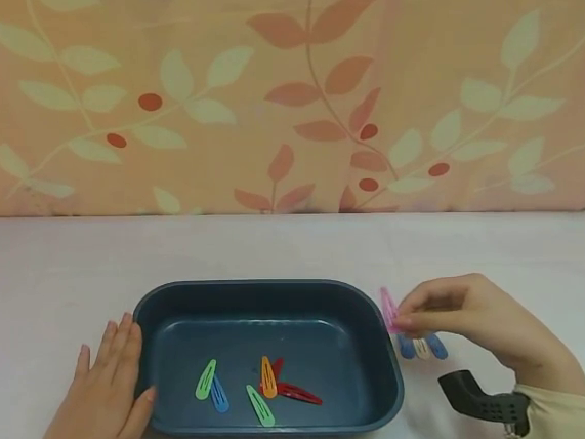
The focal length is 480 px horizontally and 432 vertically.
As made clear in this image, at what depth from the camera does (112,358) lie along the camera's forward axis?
0.41m

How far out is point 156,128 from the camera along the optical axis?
510 mm

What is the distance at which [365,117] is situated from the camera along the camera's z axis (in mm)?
560

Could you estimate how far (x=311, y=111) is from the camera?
0.54m

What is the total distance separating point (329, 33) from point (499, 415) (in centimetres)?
38.8

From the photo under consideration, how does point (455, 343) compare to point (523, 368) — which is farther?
point (455, 343)

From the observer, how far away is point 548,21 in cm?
49.4

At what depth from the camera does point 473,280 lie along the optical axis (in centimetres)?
44.8

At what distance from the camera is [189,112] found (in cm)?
49.5

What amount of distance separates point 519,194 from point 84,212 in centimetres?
57.2

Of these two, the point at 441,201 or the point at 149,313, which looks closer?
the point at 149,313

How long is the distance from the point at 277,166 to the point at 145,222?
0.19 metres

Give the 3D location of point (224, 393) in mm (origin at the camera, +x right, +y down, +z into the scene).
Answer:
(-68, 192, 473)

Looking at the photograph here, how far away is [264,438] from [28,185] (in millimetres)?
421

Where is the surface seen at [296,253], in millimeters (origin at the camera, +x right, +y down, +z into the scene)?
(3, 47, 614)

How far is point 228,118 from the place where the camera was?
51.9cm

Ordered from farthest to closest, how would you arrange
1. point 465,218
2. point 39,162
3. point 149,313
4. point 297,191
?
point 465,218, point 297,191, point 39,162, point 149,313

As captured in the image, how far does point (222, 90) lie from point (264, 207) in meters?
0.21

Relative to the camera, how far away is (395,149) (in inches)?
23.72

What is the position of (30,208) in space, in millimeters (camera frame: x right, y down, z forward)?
(-348, -16, 589)

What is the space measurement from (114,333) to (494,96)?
476 mm

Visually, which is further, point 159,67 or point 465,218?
point 465,218

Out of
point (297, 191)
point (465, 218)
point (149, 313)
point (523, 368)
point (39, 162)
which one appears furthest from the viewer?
point (465, 218)
